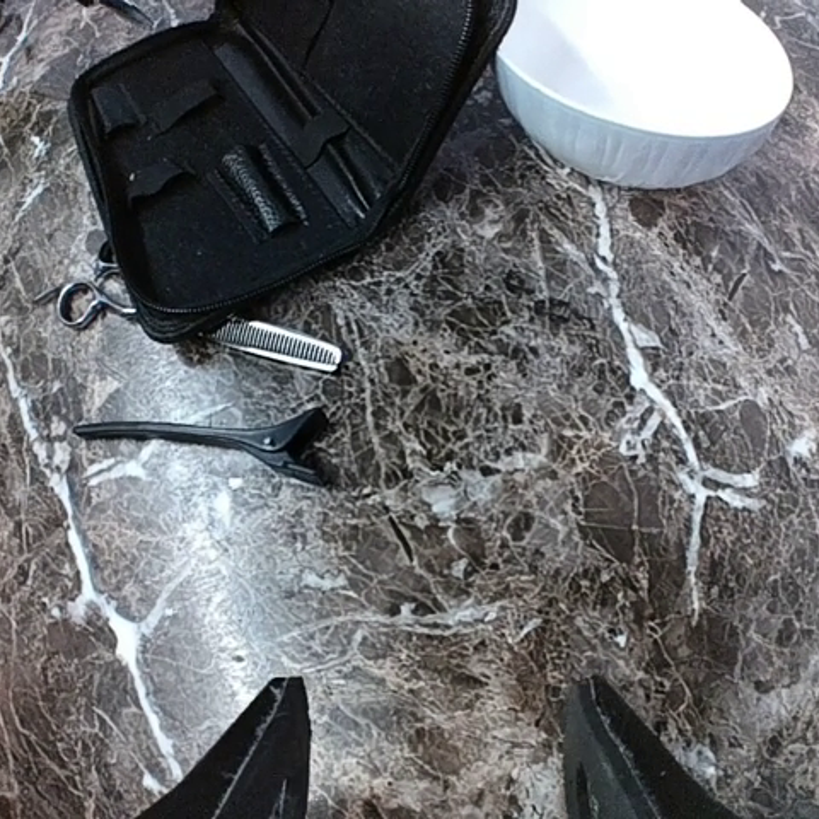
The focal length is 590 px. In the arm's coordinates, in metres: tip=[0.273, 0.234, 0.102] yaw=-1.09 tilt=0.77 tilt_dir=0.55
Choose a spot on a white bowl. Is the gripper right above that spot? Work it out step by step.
White bowl: pixel (645, 92)
Going straight down, the gripper lands at: (457, 658)
Gap right in the image ≈ 0.068 m
Gap up in the image ≈ 0.172 m
Image right, in the arm's axes = (cos(yaw), sin(yaw)) = (cos(-1.09), sin(-1.09)) = (0.462, -0.887)
Image up, in the arm's axes = (-sin(yaw), cos(yaw)) = (0.887, 0.462)
Move = gap right · image right + gap up · image up = 0.068 · (0.462, -0.887) + 0.172 · (0.887, 0.462) = (0.184, 0.019) m
Target = tip + move = (0.273, 0.234) + (0.184, 0.019) = (0.457, 0.253) m
Length of the move = √(0.184² + 0.019²) = 0.185 m
Lined up (within 0.02 m)? 0.185 ≥ 0.02, so no
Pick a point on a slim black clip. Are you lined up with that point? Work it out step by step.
Slim black clip: pixel (277, 444)
Going straight down, the gripper lands at: (457, 658)
Gap right in the image ≈ -0.060 m
Gap up in the image ≈ 0.071 m
Image right, in the arm's axes = (cos(yaw), sin(yaw)) = (cos(-1.09), sin(-1.09)) = (0.462, -0.887)
Image up, in the arm's axes = (-sin(yaw), cos(yaw)) = (0.887, 0.462)
Move = gap right · image right + gap up · image up = -0.060 · (0.462, -0.887) + 0.071 · (0.887, 0.462) = (0.035, 0.086) m
Target = tip + move = (0.273, 0.234) + (0.035, 0.086) = (0.308, 0.320) m
Length of the move = √(0.035² + 0.086²) = 0.093 m
Lined up (within 0.02 m)? 0.093 ≥ 0.02, so no
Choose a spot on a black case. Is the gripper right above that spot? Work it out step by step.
Black case: pixel (258, 137)
Going straight down, the gripper lands at: (457, 658)
Gap right in the image ≈ -0.090 m
Gap up in the image ≈ 0.221 m
Image right, in the arm's axes = (cos(yaw), sin(yaw)) = (cos(-1.09), sin(-1.09)) = (0.462, -0.887)
Image up, in the arm's axes = (-sin(yaw), cos(yaw)) = (0.887, 0.462)
Move = gap right · image right + gap up · image up = -0.090 · (0.462, -0.887) + 0.221 · (0.887, 0.462) = (0.154, 0.182) m
Target = tip + move = (0.273, 0.234) + (0.154, 0.182) = (0.427, 0.416) m
Length of the move = √(0.154² + 0.182²) = 0.238 m
Lined up (within 0.02 m)? 0.238 ≥ 0.02, so no
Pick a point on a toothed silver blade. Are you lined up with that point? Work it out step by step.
Toothed silver blade: pixel (263, 340)
Going straight down, the gripper lands at: (457, 658)
Gap right in the image ≈ -0.073 m
Gap up in the image ≈ 0.115 m
Image right, in the arm's axes = (cos(yaw), sin(yaw)) = (cos(-1.09), sin(-1.09)) = (0.462, -0.887)
Image up, in the arm's axes = (-sin(yaw), cos(yaw)) = (0.887, 0.462)
Move = gap right · image right + gap up · image up = -0.073 · (0.462, -0.887) + 0.115 · (0.887, 0.462) = (0.068, 0.118) m
Target = tip + move = (0.273, 0.234) + (0.068, 0.118) = (0.341, 0.352) m
Length of the move = √(0.068² + 0.118²) = 0.136 m
Lined up (within 0.02 m)? 0.136 ≥ 0.02, so no
